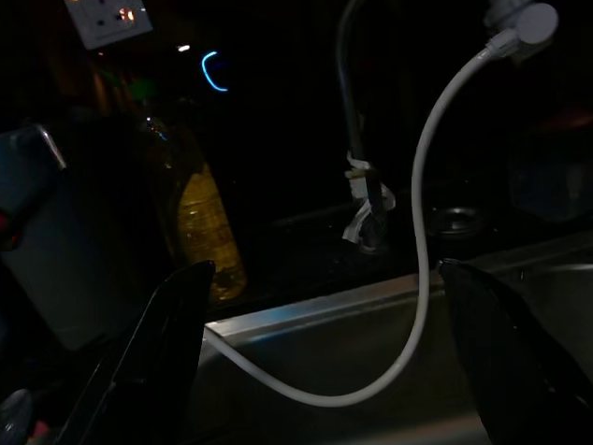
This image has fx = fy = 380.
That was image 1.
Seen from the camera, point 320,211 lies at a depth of 20 inches.
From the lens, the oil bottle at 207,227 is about 17 inches away.
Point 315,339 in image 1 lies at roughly 17 inches from the camera.
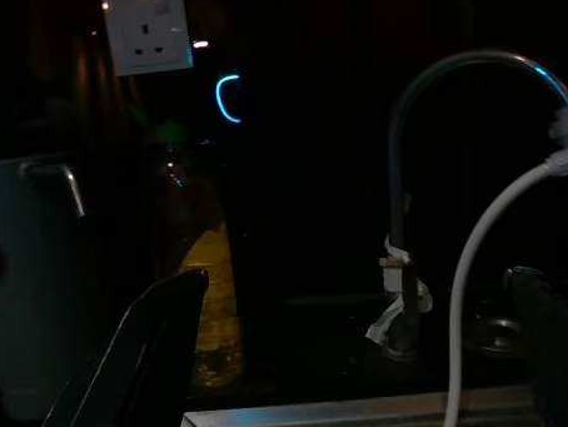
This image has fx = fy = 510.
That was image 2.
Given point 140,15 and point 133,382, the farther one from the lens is point 140,15.
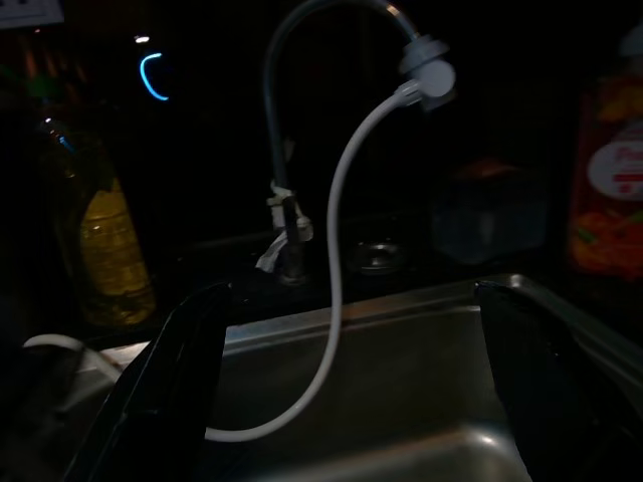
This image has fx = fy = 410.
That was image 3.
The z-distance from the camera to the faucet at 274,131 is 16 inches.
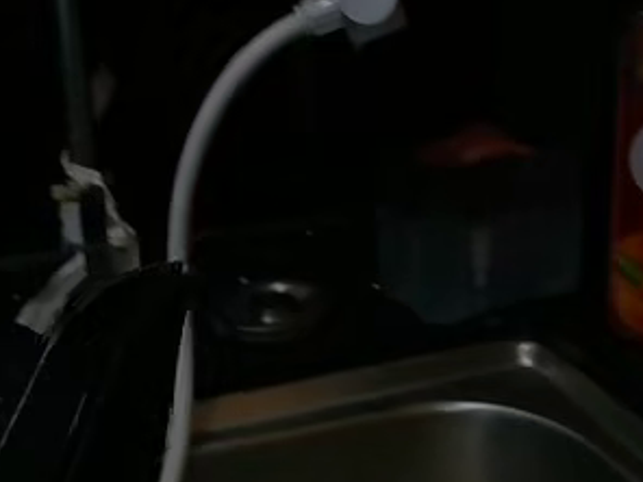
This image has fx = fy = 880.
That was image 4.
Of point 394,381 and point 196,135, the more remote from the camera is point 394,381.
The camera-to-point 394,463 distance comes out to 21 inches.
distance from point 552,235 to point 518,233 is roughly 1 inch
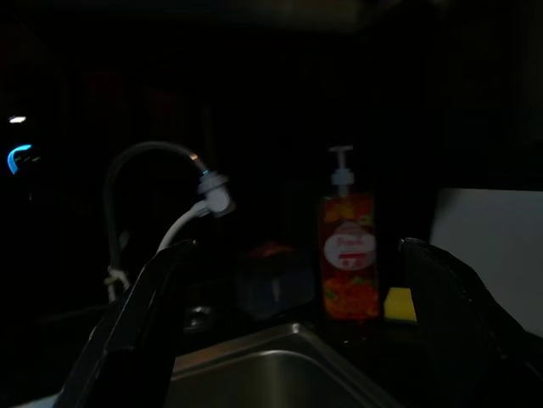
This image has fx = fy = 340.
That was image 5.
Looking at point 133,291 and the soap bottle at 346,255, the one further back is the soap bottle at 346,255.
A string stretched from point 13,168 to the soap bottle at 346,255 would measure 19 inches.
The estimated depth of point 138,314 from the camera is 3 inches.
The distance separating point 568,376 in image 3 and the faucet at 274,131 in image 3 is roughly 15 inches.
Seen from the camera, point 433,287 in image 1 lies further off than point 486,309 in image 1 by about 13 inches.
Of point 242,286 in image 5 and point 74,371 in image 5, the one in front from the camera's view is point 74,371 in image 5.
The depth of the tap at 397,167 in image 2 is 18 inches.
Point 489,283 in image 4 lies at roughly 22 inches from the camera.
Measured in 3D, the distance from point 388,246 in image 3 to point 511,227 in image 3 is 6 inches.
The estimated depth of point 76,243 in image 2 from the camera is 18 inches.
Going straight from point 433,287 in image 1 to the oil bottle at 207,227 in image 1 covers 10 inches.
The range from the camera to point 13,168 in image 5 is 19 inches.
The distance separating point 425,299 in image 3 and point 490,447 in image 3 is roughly 7 inches.
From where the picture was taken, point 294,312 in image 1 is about 17 inches away.
